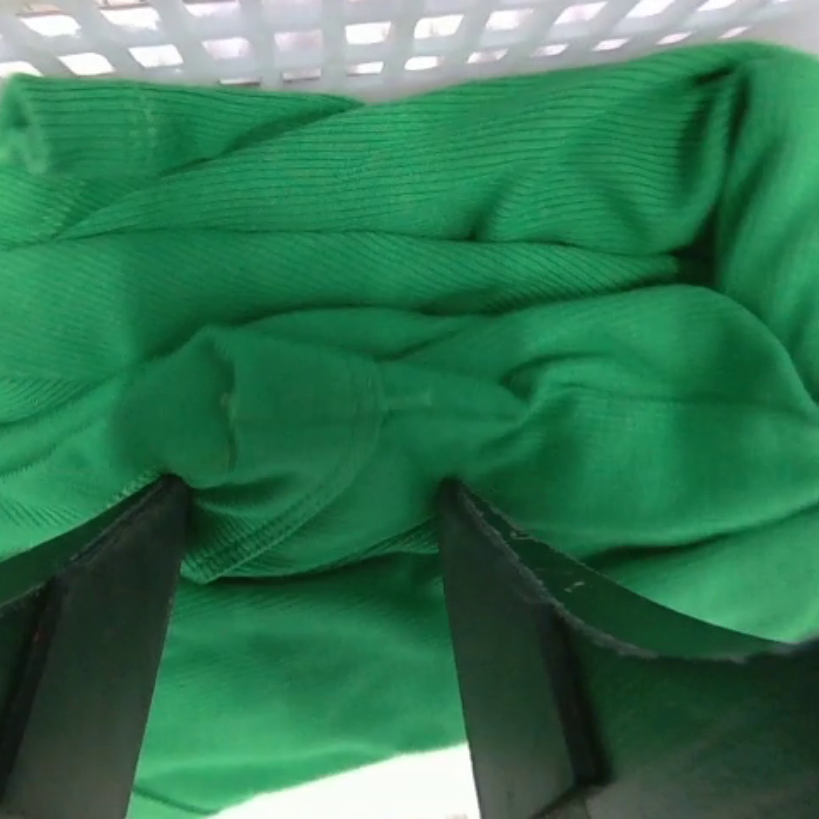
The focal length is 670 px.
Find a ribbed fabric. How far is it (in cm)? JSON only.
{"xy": [587, 294], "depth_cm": 13.6}
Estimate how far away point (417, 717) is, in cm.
16.1
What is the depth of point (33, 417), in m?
0.144
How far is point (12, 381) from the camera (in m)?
0.136
